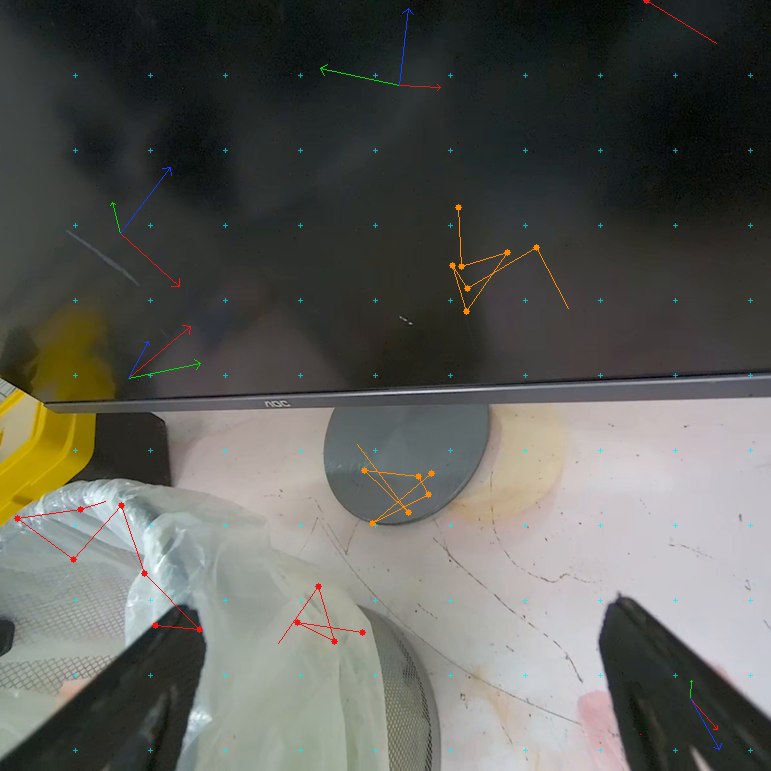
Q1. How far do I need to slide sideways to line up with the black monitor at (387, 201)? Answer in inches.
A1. 0.2 inches left.

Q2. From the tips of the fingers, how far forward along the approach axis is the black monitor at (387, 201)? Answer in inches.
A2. Approx. 4.4 inches.

